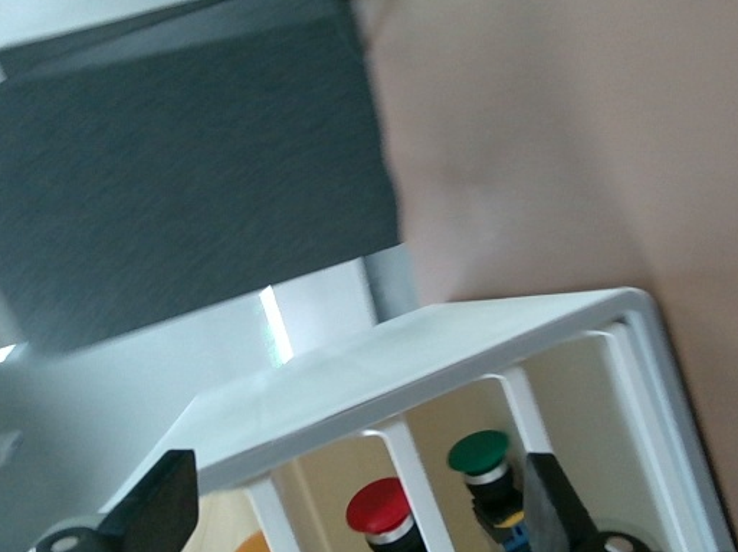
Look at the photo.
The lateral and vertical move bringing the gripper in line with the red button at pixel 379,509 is 0.1 centimeters right and 7.4 centimeters down.
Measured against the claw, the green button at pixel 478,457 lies right.
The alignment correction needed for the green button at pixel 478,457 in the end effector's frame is 5.8 centimeters right and 6.0 centimeters down.
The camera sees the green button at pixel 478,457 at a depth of 32.5 centimeters.
